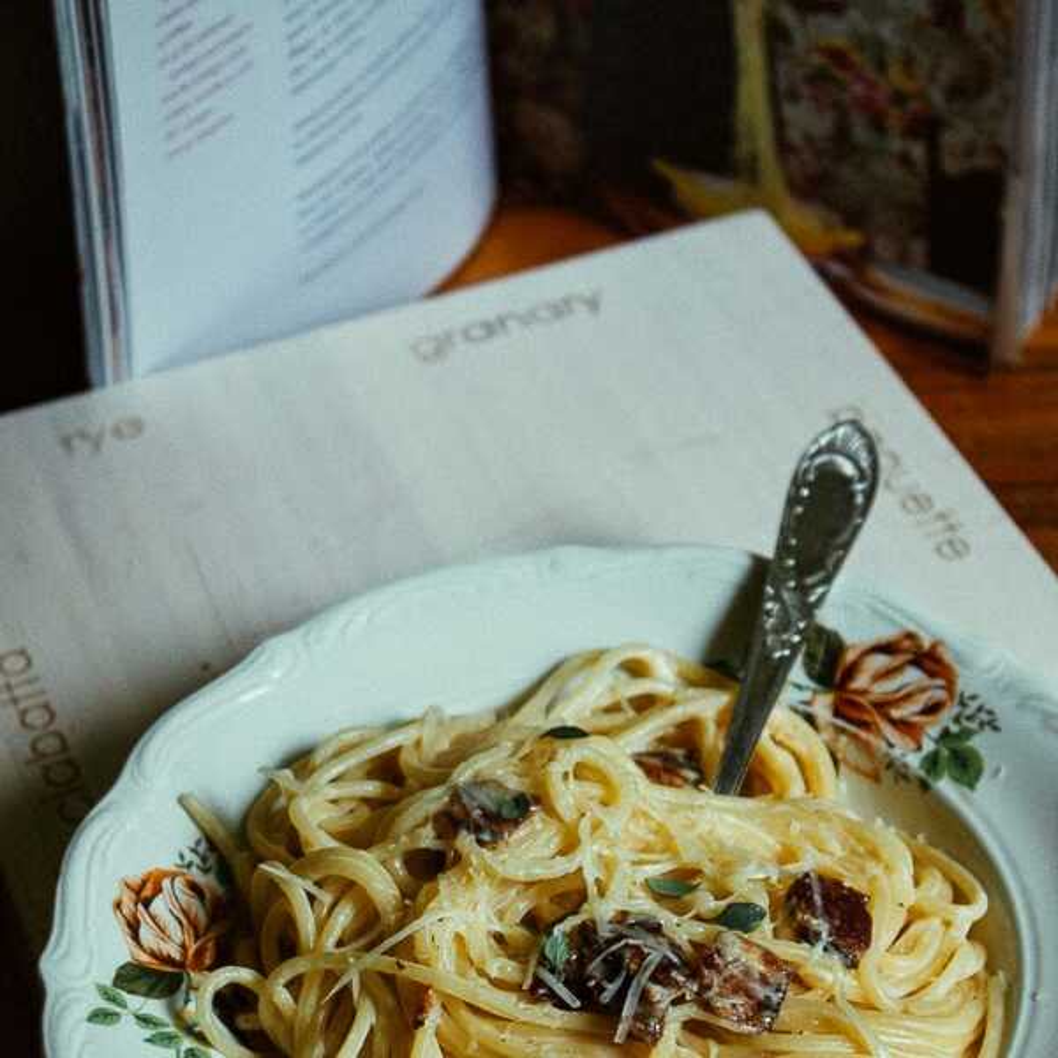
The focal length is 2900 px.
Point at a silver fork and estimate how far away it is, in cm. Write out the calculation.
Position in the image: (801, 579)
Endpoints: (723, 790), (854, 420)
Span in pixels = sqrt((854 - 723)^2 + (790 - 420)^2) = 393 px
Real span: about 9.7 cm
Distance = focal length * real span / span in pixels = 2900 * 9.7 / 393 = 71.6 cm
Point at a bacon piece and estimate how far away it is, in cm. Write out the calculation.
Position in the image: (621, 972)
Endpoints: (536, 977), (693, 991)
Span in pixels = sqrt((693 - 536)^2 + (991 - 977)^2) = 158 px
Real span: about 3.4 cm
Distance = focal length * real span / span in pixels = 2900 * 3.4 / 158 = 62.4 cm
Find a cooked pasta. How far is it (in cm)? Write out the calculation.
Position in the image: (593, 893)
Endpoints: (233, 871), (981, 907)
Span in pixels = sqrt((981 - 233)^2 + (907 - 871)^2) = 749 px
Real span: about 17.1 cm
Distance = focal length * real span / span in pixels = 2900 * 17.1 / 749 = 66.2 cm
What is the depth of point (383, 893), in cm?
65.9
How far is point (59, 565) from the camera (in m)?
0.802
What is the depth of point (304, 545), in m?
0.810
